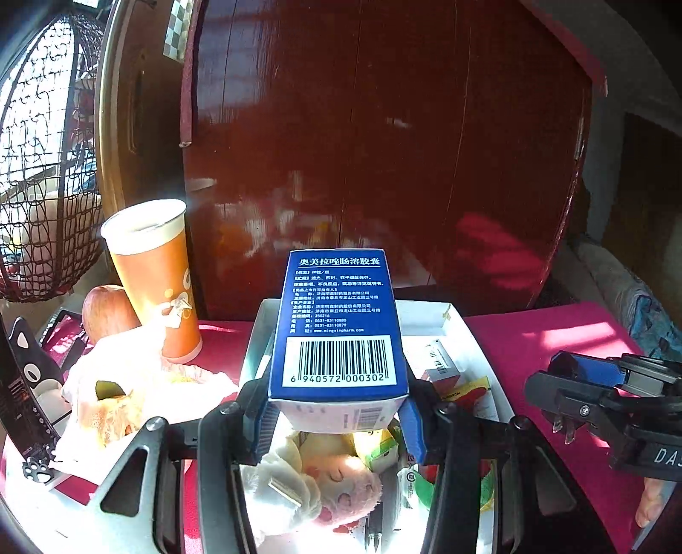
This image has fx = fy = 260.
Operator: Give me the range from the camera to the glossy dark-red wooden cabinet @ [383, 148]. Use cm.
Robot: Roughly 23.4 centimeters.
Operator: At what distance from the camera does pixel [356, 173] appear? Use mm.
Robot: I'd say 247 millimeters.
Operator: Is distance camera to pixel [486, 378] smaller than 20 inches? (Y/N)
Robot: Y
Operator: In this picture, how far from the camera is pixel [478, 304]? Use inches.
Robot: Maybe 14.8 inches.
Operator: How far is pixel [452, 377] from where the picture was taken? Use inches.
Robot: It's 8.2 inches away.
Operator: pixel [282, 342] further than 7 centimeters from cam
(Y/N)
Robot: Y
